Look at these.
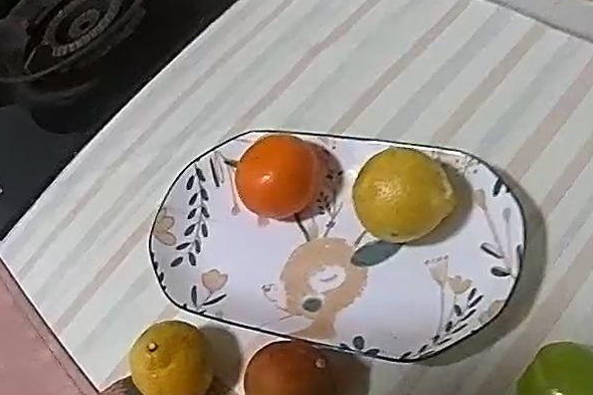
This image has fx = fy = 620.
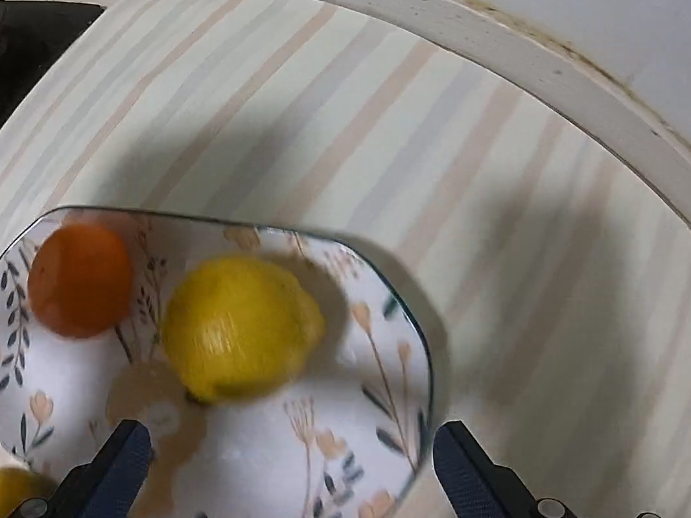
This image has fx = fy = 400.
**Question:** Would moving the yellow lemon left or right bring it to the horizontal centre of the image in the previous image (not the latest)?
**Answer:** Left

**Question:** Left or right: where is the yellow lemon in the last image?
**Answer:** Left

